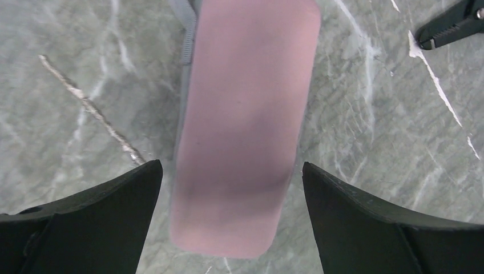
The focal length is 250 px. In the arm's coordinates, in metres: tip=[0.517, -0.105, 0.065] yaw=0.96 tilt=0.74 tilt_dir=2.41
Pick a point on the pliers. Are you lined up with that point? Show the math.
Pliers: at (458, 24)
Spot straight below the gripper: (231, 167)
Error right in the image ≈ 0.176 m
Error up in the image ≈ 0.100 m
Image right, in the arm's axes = (cos(yaw), sin(yaw)) = (cos(0.96), sin(0.96)) = (0.574, 0.819)
Image up, in the arm's axes = (-sin(yaw), cos(yaw)) = (-0.819, 0.574)
Move = error right * image right + error up * image up = 0.176 * (0.574, 0.819) + 0.100 * (-0.819, 0.574) = (0.019, 0.202) m
New position = tip + move = (0.517, -0.105) + (0.019, 0.202) = (0.536, 0.097) m
Length of the move = sqrt(0.019^2 + 0.202^2) = 0.203 m
Lined up (within 0.02 m)? 0.203 >= 0.02, so no
